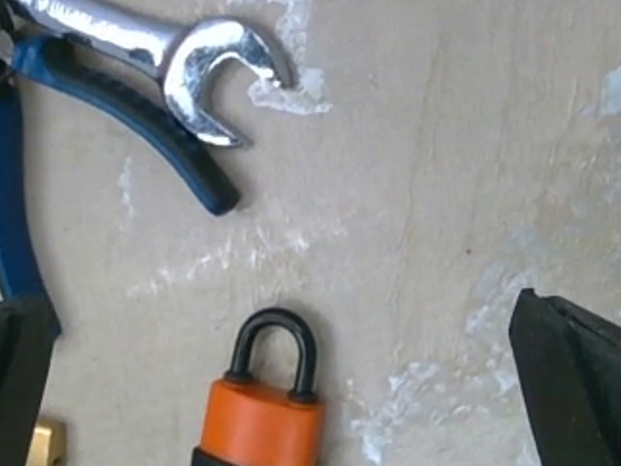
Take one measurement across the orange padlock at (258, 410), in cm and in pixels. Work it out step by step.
True size ≈ 4.2 cm
Edge pixels: (210, 397), (322, 428)
Apparent size = √((322 − 210)² + (428 − 397)²) = 116 px
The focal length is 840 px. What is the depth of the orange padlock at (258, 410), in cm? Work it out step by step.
Depth = focal length × true size / apparent size = 840 × 4.2 / 116 = 30.4 cm
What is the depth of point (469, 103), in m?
0.284
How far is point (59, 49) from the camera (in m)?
0.335
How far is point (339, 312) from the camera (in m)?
0.305
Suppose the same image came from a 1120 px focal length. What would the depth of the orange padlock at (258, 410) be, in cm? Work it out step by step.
Depth = focal length × true size / apparent size = 1120 × 4.2 / 116 = 40.6 cm
